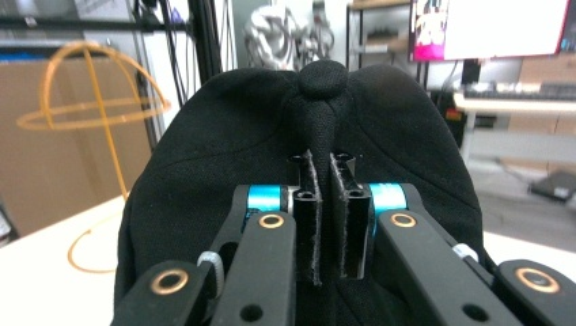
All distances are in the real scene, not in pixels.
The spot at 522,212 lies at a distance from the spot at 473,118 of about 61 cm.
The spot at 544,254 has a depth from the camera of 36 cm.
The scene depth at the spot at 246,34 is 277 cm.
